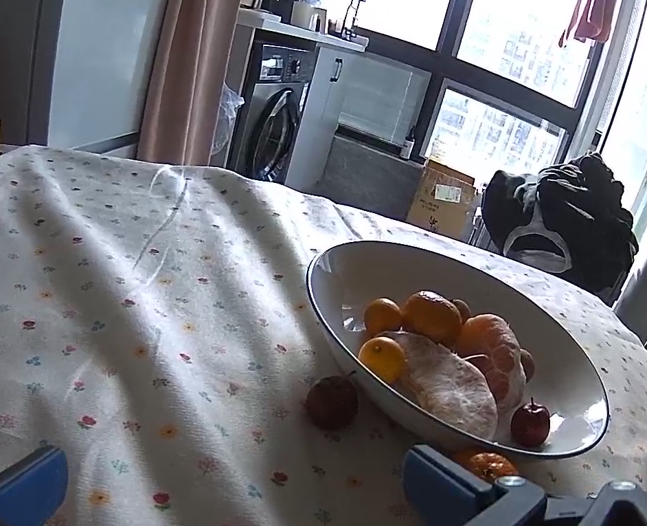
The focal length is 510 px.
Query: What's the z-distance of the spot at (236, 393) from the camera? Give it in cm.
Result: 23.8 centimeters.
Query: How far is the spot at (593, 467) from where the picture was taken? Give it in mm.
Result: 274 millimeters.
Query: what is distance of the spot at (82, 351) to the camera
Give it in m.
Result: 0.226 meters.
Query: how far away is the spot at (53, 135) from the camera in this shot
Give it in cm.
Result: 85.0 centimeters.
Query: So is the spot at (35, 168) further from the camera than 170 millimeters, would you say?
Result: Yes.
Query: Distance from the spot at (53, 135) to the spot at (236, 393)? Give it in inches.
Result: 32.5 inches.
